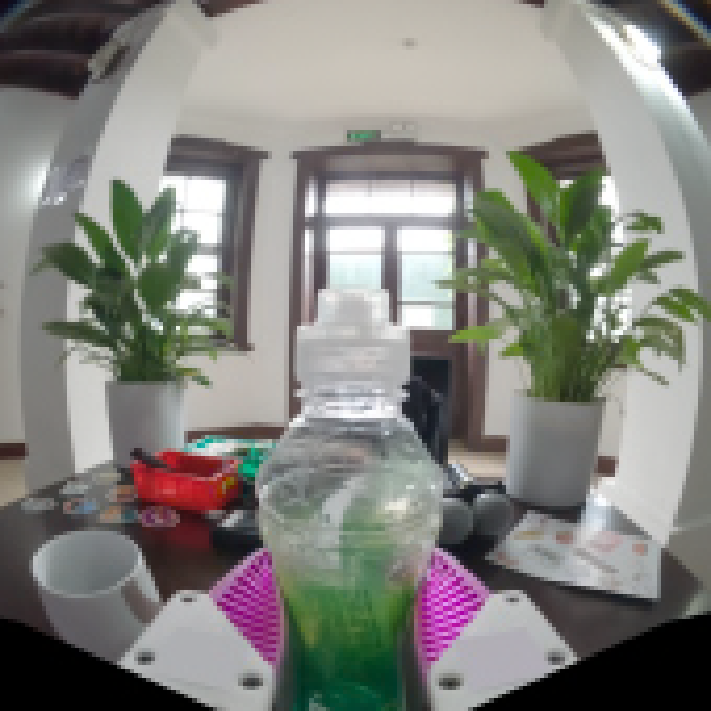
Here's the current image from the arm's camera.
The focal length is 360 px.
camera range to the green-filled bottle @ (349, 558) (mm):
80
the surface at (328, 152) z distance from camera (mm):
3267
the surface at (629, 537) z distance from camera (mm):
317
depth to the surface at (336, 194) (mm):
3677
